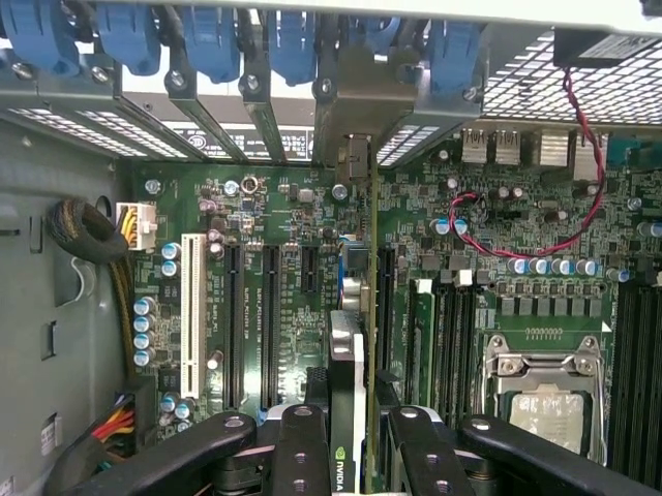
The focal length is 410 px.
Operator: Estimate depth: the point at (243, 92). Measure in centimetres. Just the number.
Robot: 11.3
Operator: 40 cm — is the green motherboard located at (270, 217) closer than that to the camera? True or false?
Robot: True.
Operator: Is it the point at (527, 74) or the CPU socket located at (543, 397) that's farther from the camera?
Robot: CPU socket located at (543, 397)
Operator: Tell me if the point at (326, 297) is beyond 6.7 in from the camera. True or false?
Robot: True.
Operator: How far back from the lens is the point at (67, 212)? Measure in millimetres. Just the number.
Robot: 158
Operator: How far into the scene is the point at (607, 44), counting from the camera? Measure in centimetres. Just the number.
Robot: 8.6
